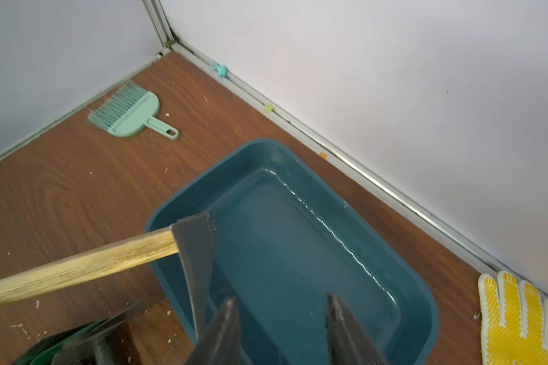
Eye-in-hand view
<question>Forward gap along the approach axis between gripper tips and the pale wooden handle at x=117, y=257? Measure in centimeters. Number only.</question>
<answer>9.0</answer>
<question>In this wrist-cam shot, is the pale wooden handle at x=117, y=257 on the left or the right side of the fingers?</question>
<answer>left</answer>
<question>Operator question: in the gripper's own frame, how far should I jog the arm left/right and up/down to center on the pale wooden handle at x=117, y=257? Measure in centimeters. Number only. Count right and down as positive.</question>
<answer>(-14.2, 6.0)</answer>
